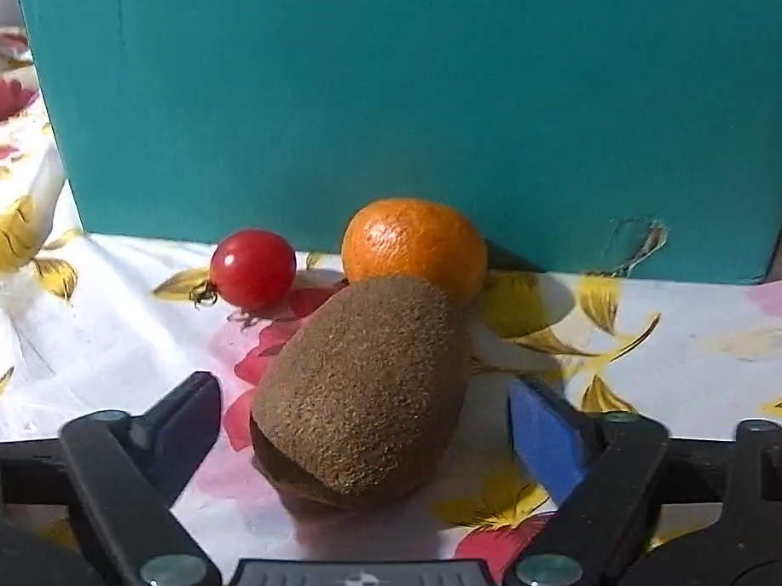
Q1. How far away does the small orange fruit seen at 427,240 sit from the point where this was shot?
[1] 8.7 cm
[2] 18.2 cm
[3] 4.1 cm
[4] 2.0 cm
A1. [2] 18.2 cm

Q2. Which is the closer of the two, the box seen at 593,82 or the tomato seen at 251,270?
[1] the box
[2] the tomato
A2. [1] the box

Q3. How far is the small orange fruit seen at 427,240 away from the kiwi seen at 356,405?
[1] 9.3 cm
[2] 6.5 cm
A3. [2] 6.5 cm

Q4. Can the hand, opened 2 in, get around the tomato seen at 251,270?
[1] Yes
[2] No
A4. [1] Yes

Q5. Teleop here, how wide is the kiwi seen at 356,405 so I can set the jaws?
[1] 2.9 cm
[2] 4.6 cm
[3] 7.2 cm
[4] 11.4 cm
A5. [2] 4.6 cm

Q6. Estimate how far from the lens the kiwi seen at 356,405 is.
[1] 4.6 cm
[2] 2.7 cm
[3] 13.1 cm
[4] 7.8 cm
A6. [3] 13.1 cm

